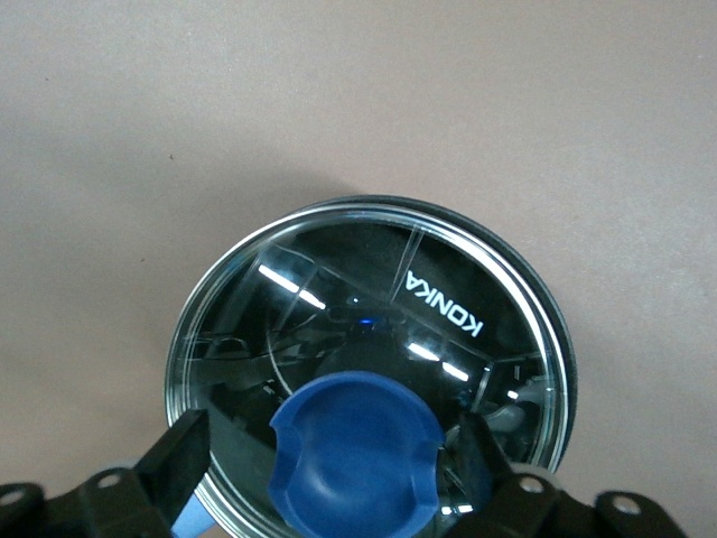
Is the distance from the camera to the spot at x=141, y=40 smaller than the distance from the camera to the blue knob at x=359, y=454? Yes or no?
No
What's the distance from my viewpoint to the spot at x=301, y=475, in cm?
~14.1 cm
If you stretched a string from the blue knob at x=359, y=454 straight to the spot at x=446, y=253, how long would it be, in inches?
~3.5 in
